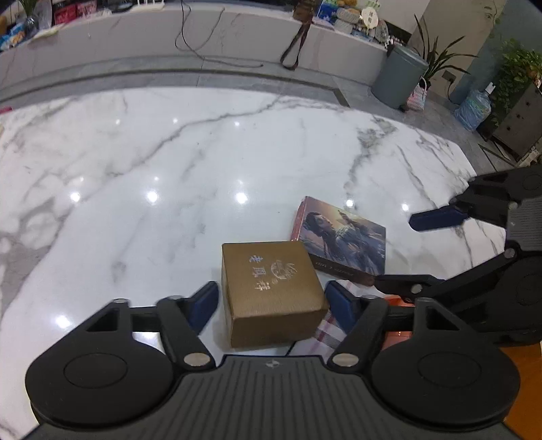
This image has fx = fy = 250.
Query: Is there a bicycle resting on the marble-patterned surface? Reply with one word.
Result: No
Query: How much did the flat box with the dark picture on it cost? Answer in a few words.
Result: The photo can't tell me that.
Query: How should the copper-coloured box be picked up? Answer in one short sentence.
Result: Grip it gently by two opposite sides so that it doesn't get crushed.
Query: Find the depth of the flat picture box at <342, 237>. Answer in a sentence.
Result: I'd estimate 21.0cm.
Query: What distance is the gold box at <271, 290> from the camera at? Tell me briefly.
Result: Depth: 13.1cm.
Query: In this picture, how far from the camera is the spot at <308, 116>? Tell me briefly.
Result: About 33.5cm.
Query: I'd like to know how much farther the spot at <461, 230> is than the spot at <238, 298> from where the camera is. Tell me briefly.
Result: Estimated 17.5cm.
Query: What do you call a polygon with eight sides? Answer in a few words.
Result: An octagon
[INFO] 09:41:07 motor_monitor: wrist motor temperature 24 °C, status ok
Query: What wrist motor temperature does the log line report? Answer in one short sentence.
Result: The log line reports a wrist motor temperature of 24 °C.
